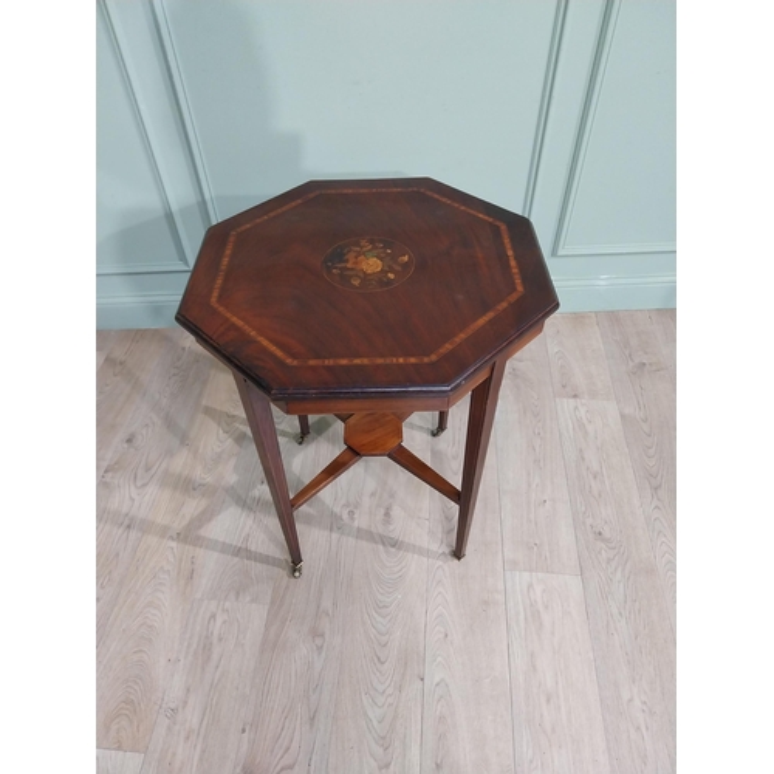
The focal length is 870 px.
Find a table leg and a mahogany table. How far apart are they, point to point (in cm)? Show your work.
Table leg: pixel (271, 462), depth ≈ 162.9 cm
Mahogany table: pixel (367, 321), depth ≈ 148.2 cm
Gap across the image ≈ 31.1 cm
Depth gap = 162.9 - 148.2 = 14.7 cm
Distance = √(gap across the image² + depth gap²) = √(31.1² + 14.7²) = 34.4 cm
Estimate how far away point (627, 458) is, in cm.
211.5
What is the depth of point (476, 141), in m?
2.121
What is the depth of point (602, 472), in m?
2.089
